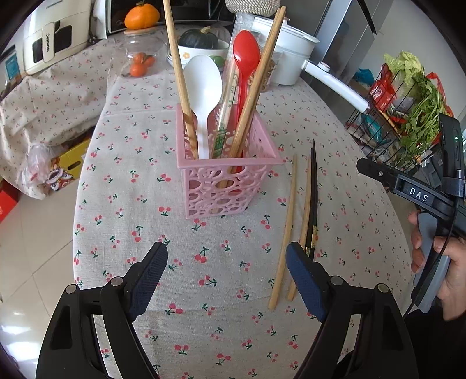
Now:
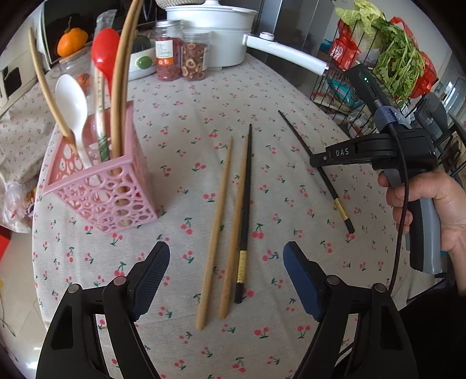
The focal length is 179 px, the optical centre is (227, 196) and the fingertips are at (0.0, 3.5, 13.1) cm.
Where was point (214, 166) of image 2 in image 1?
[284, 176]
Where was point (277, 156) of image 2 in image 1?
[326, 178]
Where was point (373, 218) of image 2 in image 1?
[387, 239]
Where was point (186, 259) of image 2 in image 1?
[265, 250]
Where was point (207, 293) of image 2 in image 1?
[280, 279]
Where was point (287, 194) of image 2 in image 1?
[333, 209]
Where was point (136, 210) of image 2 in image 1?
[236, 202]
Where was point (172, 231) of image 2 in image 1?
[253, 225]
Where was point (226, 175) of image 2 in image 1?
[294, 186]
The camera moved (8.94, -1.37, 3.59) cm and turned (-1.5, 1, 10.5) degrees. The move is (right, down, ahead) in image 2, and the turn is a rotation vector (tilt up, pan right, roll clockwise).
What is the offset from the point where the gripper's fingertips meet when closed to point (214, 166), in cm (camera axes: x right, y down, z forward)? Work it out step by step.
In image 1: (284, 176)
Lens distortion: small
With the camera's turn undone = (284, 176) rotated by (1.5, -1, -10.5) degrees = (276, 162)
Disparity in x = 276 - 214 = 62 px
Pixels from centre = 276 - 227 = 49 px
Depth = (focal length * move right - pixels from centre * move ahead) / disparity = (179 * 8.94 - 49 * 3.59) / 62 = (1600.26 - 175.91) / 62 = 1424.35 / 62 = 23.0 cm
Right of the camera = (x - centre x) * depth / focal length = (214 - 227) * 23.0 / 179 = -1.7 cm
Down from the camera = (y - centre y) * depth / focal length = (166 - 196) * 23.0 / 179 = -3.9 cm
From the fingertips = (right, down, depth) - fingertips = (-1.7, -3.9, 23.0) - (0.0, 3.5, 13.1) = (-1.7, -7.4, 9.9) cm
Between the fingers? no
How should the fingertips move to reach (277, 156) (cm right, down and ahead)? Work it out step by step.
In image 1: (326, 178)
Lens distortion: too large to triangulate
Depth ~ 24.5 cm
Right of the camera ~ 7.1 cm
Down from the camera ~ -5.7 cm
From the fingertips = (right, down, depth) - fingertips = (7.1, -5.7, 24.5) - (0.0, 3.5, 13.1) = (7.1, -9.2, 11.4) cm
Between the fingers? no
